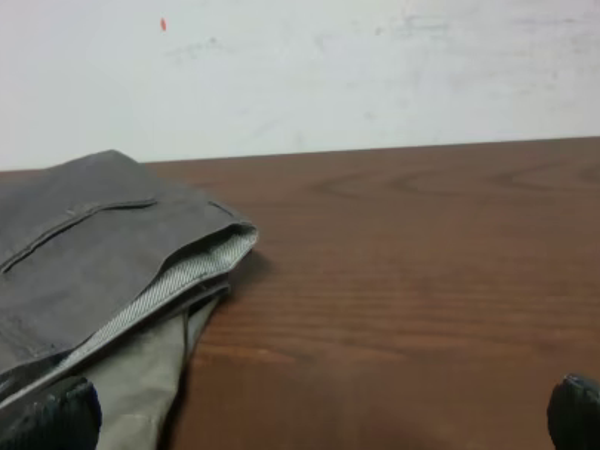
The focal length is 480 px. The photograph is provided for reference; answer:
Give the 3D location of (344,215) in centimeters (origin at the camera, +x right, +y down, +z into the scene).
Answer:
(4.5, -0.9, 47.9)

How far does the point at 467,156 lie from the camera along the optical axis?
1.853ft

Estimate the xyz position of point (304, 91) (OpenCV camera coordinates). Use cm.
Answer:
(0.6, -16.1, 58.1)

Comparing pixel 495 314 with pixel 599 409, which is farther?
pixel 495 314

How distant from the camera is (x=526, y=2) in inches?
19.84

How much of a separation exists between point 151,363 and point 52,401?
23.0cm

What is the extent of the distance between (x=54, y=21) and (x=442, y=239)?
50.9 cm

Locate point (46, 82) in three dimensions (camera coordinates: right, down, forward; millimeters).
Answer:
(-317, -179, 620)

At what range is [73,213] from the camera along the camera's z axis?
0.370 metres

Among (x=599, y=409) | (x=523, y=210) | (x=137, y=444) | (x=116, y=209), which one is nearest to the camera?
(x=599, y=409)

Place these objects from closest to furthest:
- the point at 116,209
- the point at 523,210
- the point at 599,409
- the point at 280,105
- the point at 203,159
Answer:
the point at 599,409, the point at 116,209, the point at 523,210, the point at 280,105, the point at 203,159

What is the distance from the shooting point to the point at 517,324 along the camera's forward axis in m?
0.328

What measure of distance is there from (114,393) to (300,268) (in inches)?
7.00

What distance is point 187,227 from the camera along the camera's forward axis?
0.333 m

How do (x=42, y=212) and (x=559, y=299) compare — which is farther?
(x=42, y=212)

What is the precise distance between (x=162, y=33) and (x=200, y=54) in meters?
0.049

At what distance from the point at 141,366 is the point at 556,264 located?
0.320 metres

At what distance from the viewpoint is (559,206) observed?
45.1cm

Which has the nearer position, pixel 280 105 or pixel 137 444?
pixel 137 444

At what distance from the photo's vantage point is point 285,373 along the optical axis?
1.034 ft

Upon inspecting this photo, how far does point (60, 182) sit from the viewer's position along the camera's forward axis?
430 mm

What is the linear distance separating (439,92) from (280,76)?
189 mm

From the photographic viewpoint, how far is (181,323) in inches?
12.97
